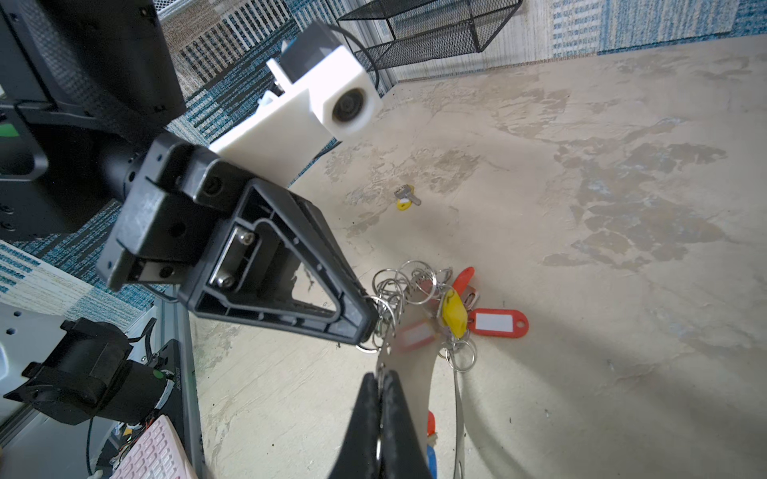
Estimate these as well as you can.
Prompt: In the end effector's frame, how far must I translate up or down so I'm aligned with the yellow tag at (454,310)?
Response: 64 mm down

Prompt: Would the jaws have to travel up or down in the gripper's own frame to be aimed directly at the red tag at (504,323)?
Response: down

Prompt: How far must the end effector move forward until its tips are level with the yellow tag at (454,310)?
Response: 111 mm

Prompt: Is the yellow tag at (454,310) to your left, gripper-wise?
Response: no

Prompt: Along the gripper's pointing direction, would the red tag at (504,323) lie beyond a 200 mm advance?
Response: no

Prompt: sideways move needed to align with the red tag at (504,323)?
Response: 109 mm right

